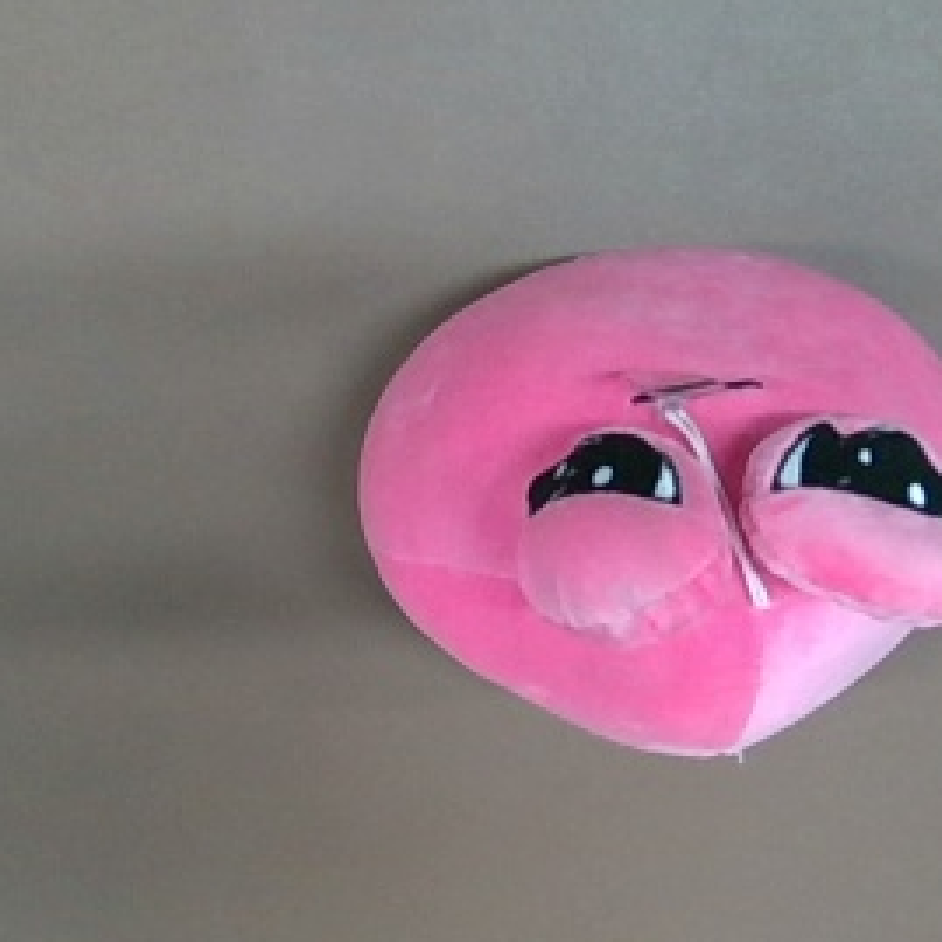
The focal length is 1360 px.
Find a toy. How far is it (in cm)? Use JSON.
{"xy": [670, 478], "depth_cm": 31.0}
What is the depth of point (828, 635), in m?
0.340
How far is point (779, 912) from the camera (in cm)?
53.9
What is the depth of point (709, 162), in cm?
44.9
